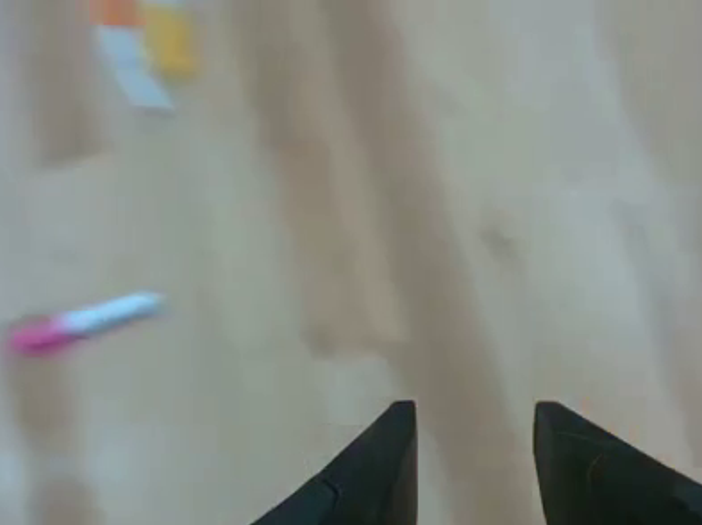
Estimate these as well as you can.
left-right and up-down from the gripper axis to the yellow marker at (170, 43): left: 14 cm; up: 9 cm
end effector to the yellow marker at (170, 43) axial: 24 cm
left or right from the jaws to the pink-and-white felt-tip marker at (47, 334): left
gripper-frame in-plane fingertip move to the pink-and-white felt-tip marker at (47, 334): left: 21 cm; down: 6 cm
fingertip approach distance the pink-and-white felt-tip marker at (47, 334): 19 cm
